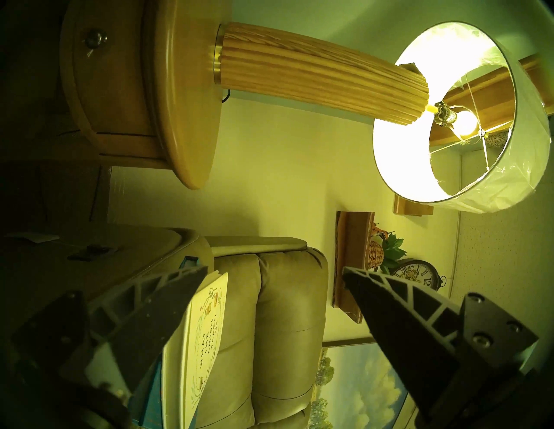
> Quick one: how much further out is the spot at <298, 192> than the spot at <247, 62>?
0.921 m
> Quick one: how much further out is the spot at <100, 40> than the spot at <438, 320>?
0.066 m
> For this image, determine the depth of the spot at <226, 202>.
1.162 m
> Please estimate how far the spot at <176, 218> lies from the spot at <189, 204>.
0.103 m
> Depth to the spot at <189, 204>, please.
1.125 m
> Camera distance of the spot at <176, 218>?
1.112 m
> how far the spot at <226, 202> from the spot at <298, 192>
0.423 m
